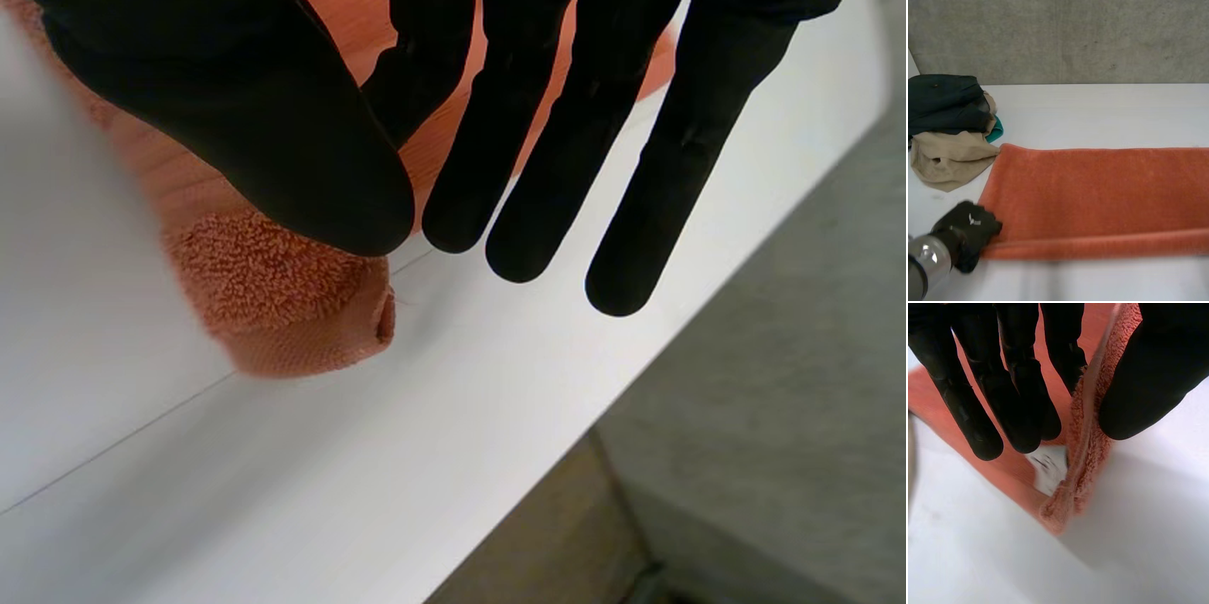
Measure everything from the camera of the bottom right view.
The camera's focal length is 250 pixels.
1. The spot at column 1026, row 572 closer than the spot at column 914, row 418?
Yes.
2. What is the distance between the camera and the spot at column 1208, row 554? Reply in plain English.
From the viewpoint of this photo, the spot at column 1208, row 554 is 16.3 cm away.
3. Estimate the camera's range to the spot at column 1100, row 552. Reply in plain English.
The distance from the camera to the spot at column 1100, row 552 is 17.9 cm.
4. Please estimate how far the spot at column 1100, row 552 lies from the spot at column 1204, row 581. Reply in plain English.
The spot at column 1100, row 552 and the spot at column 1204, row 581 are 6.7 cm apart.
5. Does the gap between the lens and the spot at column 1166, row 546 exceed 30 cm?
No.
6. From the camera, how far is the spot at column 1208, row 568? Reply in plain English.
The distance between the lens and the spot at column 1208, row 568 is 15.9 cm.
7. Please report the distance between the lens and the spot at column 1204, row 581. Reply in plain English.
The spot at column 1204, row 581 lies at roughly 15.7 cm from the camera.
